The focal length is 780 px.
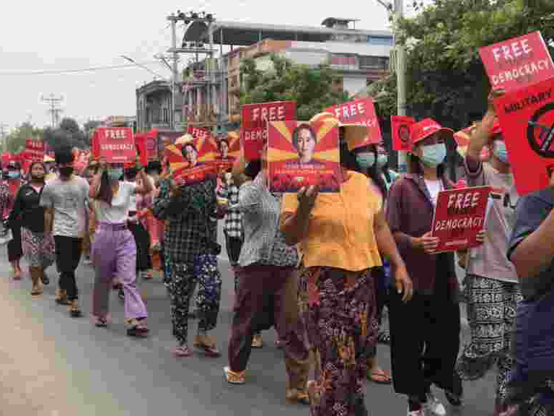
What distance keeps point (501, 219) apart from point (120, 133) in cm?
451

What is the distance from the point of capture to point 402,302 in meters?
4.86

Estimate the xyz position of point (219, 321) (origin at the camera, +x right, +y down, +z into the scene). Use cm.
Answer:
(-59, 118, 809)

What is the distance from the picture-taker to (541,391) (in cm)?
274

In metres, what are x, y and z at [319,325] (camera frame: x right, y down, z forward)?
(0.22, 0.60, 4.03)

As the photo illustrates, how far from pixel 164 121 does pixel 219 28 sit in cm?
2006

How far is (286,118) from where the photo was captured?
5.85 meters

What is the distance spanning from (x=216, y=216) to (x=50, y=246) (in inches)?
165

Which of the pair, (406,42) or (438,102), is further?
(438,102)

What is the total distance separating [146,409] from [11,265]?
8.52 meters

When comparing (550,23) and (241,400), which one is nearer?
(241,400)

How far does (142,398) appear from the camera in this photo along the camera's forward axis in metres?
5.43

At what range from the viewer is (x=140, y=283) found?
10.9m

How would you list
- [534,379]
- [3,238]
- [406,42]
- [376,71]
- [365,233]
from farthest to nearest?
[376,71], [406,42], [3,238], [365,233], [534,379]

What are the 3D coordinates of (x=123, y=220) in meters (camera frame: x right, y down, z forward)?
(-1.55, 0.13, 7.87)

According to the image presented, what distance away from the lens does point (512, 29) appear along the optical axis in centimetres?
1322

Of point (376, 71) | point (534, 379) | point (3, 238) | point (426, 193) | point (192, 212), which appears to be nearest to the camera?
point (534, 379)

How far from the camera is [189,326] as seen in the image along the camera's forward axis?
7.98 m

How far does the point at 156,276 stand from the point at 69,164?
3.08 m

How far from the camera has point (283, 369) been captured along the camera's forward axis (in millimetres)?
6282

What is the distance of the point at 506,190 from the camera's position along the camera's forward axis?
497 cm

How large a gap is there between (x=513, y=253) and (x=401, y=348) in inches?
88.0
